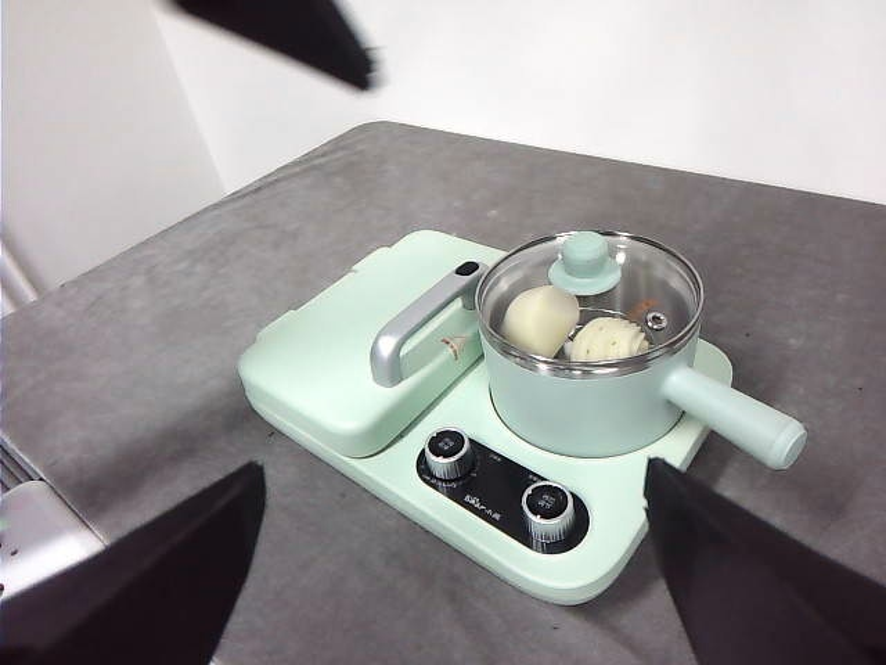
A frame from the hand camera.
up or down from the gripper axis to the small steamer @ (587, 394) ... Down
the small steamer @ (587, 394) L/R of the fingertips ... Right
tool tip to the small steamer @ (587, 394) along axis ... 25.5 centimetres
